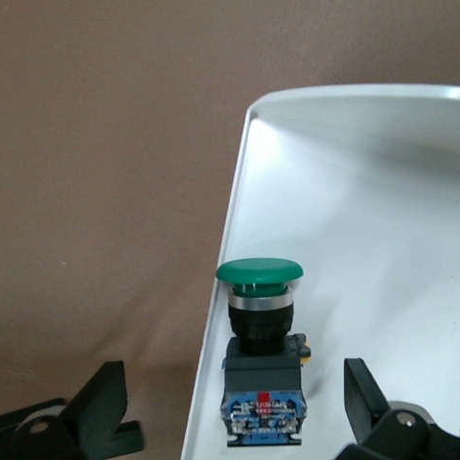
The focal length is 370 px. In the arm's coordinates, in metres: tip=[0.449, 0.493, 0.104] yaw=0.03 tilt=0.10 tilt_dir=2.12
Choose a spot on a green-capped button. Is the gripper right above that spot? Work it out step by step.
Green-capped button: at (260, 277)
Going straight down, the gripper lands at: (235, 363)
Error right in the image: about 0.012 m
Error up in the image: about 0.038 m
Image right, in the arm's axes = (cos(yaw), sin(yaw)) = (cos(0.03), sin(0.03)) = (1.000, 0.030)
Image up, in the arm's axes = (-sin(yaw), cos(yaw)) = (-0.030, 1.000)
Move = error right * image right + error up * image up = 0.012 * (1.000, 0.030) + 0.038 * (-0.030, 1.000) = (0.011, 0.038) m
New position = tip + move = (0.449, 0.493) + (0.011, 0.038) = (0.460, 0.531) m
Length of the move = sqrt(0.011^2 + 0.038^2) = 0.040 m
Lined up (within 0.02 m)? 0.040 >= 0.02, so no
